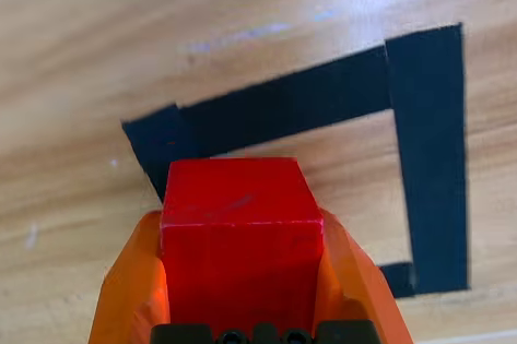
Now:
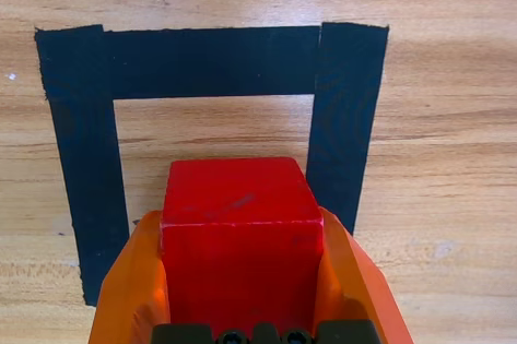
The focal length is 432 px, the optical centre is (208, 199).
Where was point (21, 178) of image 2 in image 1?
hidden
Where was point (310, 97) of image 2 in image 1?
[390, 112]
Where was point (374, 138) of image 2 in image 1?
[470, 132]
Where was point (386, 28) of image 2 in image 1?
[458, 25]
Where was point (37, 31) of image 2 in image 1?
[123, 123]
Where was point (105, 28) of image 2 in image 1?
[179, 105]
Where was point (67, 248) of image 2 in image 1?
hidden
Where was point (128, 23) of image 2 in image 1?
[197, 95]
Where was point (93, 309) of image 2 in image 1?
hidden
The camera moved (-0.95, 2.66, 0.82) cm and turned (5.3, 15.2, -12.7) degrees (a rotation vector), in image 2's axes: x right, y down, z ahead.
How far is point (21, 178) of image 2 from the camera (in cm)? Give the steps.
Match in image 1: hidden, so can't triangulate
Estimated depth ≈ 14.6 cm
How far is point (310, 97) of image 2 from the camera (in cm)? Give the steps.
Match in image 1: (390, 112)
Lens distortion: small
Without the rotation = (390, 112) rotated by (-5.3, -15.2, 12.7) degrees = (275, 184)
Parallax in y = 184 - 97 = 87 px
Pixels from centre = 184 - 199 = -15 px
Depth = (focal length * move down - pixels from centre * move ahead) / parallax = (432 * 2.66 - (-15) * 0.82) / 87 = (1149.12 - (-12.3)) / 87 = 1161.42 / 87 = 13.3 cm
